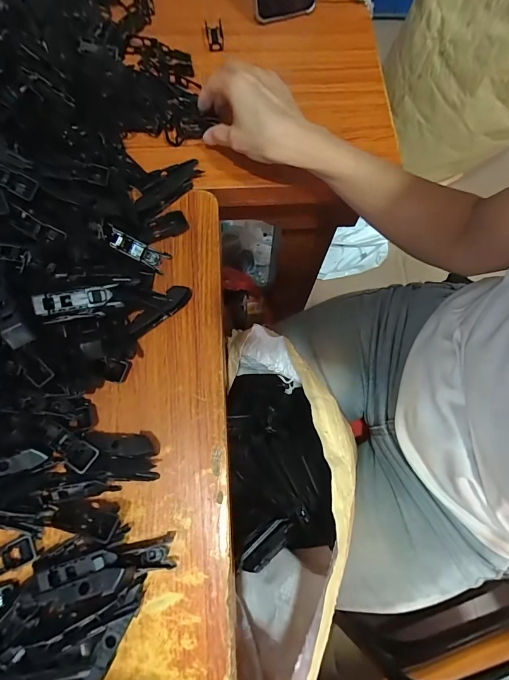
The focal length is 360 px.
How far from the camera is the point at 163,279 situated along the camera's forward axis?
33.6cm

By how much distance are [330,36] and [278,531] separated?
578 mm

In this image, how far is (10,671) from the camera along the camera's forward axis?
0.781 feet

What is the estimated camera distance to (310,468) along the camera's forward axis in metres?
0.370

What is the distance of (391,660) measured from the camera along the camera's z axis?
0.522 meters

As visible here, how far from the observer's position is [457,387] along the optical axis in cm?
30.3

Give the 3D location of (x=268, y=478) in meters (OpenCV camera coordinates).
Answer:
(0.015, 0.148, 0.385)

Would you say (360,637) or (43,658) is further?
(360,637)

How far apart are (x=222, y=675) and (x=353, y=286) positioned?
87.2cm

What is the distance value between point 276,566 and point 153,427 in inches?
8.23

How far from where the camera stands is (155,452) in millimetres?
298

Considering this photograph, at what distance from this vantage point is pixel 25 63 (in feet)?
1.067

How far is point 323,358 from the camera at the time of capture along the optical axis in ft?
1.440

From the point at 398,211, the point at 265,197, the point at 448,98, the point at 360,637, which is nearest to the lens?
the point at 398,211

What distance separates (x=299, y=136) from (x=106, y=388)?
0.271 meters

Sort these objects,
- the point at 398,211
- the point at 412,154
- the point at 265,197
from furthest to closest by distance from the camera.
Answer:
1. the point at 412,154
2. the point at 265,197
3. the point at 398,211

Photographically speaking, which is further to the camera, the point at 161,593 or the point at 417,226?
the point at 417,226

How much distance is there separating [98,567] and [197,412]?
0.124 m

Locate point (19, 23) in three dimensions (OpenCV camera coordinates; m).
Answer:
(-0.241, -0.325, 0.366)

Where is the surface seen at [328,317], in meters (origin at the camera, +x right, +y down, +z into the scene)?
(0.096, -0.029, 0.455)

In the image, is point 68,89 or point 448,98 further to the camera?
point 448,98

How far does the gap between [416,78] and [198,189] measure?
67.2cm

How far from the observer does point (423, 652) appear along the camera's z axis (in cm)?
51.8
